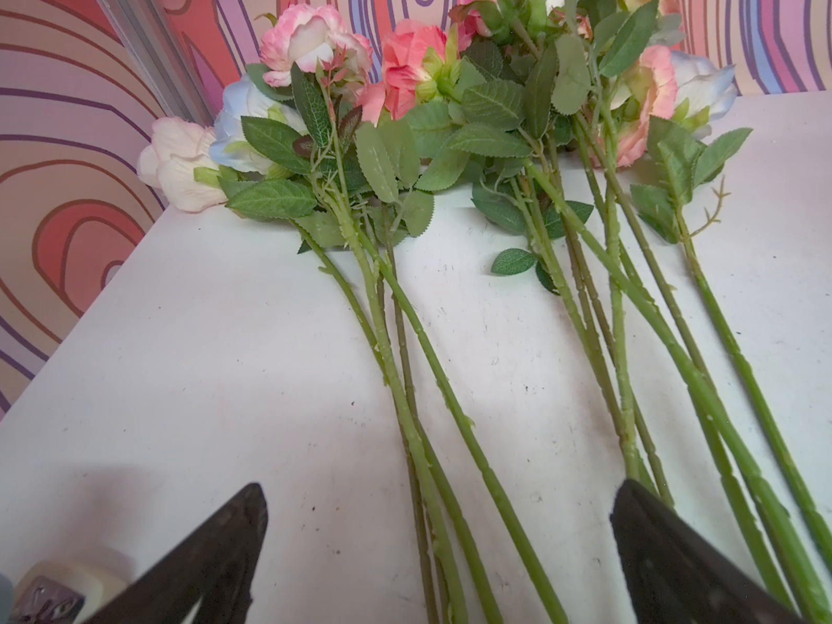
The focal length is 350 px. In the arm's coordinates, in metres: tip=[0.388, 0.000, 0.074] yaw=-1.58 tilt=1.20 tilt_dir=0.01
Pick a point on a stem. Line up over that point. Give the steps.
Stem: at (549, 599)
Where the gripper would land: (443, 541)
Gap right in the picture ≈ 0.038 m
Gap up in the picture ≈ -0.015 m
Picture right, in the arm's axes = (cos(yaw), sin(yaw)) = (cos(-1.58), sin(-1.58)) = (-0.009, -1.000)
Picture up, in the arm's axes = (-sin(yaw), cos(yaw)) = (1.000, -0.009)
Move = gap right × picture right + gap up × picture up = 0.038 × (-0.009, -1.000) + (-0.015) × (1.000, -0.009) = (-0.015, -0.038) m
Target = tip + move = (0.388, 0.000) + (-0.015, -0.038) = (0.373, -0.038) m
Length of the move = √((-0.015)² + (-0.038)²) = 0.041 m
Lined up before the move (within 0.02 m)? 0.041 ≥ 0.02, so no
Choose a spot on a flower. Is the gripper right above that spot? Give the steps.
Flower: at (175, 154)
Where the gripper would land: (443, 541)
Gap right in the picture ≈ -0.187 m
Gap up in the picture ≈ 0.220 m
Picture right, in the arm's axes = (cos(yaw), sin(yaw)) = (cos(-1.58), sin(-1.58)) = (-0.009, -1.000)
Picture up, in the arm's axes = (-sin(yaw), cos(yaw)) = (1.000, -0.009)
Move = gap right × picture right + gap up × picture up = -0.187 × (-0.009, -1.000) + 0.220 × (1.000, -0.009) = (0.222, 0.185) m
Target = tip + move = (0.388, 0.000) + (0.222, 0.185) = (0.610, 0.185) m
Length of the move = √(0.222² + 0.185²) = 0.289 m
Lined up (within 0.02 m)? 0.289 ≥ 0.02, so no
